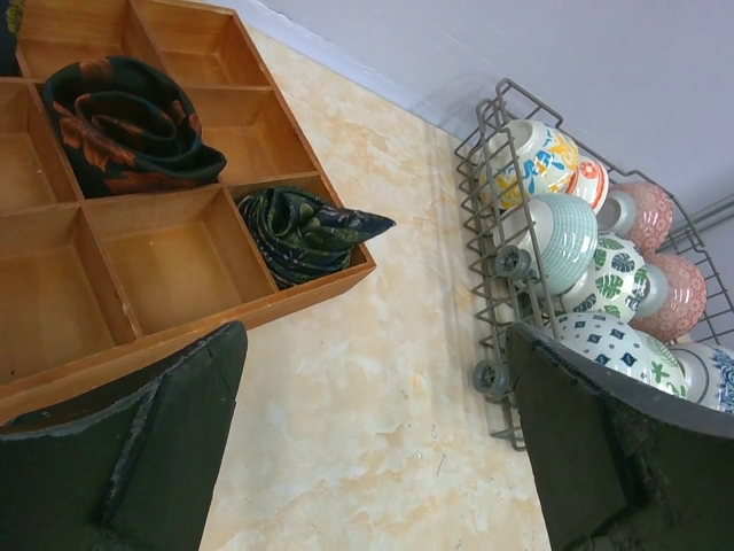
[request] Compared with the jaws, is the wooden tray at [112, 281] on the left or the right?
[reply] left
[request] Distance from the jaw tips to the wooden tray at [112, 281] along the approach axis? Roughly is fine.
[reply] ~6 cm
